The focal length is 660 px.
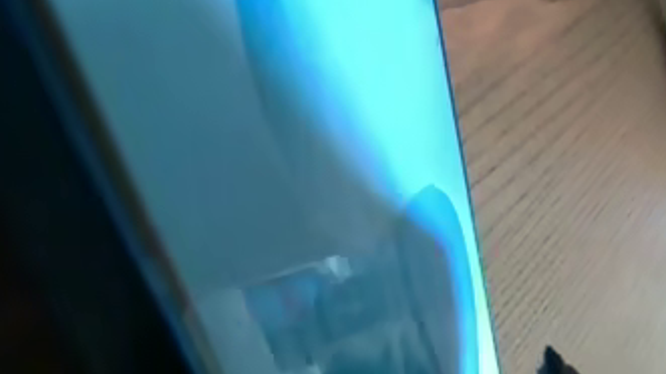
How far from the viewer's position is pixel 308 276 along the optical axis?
2.92 inches

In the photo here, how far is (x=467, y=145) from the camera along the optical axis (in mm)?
126

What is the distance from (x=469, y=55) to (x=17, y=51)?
0.086m

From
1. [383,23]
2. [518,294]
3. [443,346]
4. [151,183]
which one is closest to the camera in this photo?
[151,183]

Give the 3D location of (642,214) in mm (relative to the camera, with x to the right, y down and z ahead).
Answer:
(110, 10, 218)

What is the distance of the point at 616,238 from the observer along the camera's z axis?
200mm

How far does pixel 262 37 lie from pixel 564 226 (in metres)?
0.125

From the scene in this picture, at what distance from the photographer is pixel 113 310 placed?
0.062m

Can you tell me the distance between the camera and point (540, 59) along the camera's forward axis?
0.466 ft

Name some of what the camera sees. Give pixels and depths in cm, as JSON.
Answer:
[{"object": "phone", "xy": [318, 109], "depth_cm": 7.3}]

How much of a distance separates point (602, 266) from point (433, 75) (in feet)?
0.423

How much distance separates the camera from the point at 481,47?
0.124 metres

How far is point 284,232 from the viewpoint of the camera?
7.0 cm

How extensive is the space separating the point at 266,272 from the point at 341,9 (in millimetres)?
30

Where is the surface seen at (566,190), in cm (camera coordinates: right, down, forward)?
(6.1, 0.1, 16.5)

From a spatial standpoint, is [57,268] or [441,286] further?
[441,286]

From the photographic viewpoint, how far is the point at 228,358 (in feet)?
0.217

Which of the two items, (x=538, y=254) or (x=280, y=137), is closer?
(x=280, y=137)
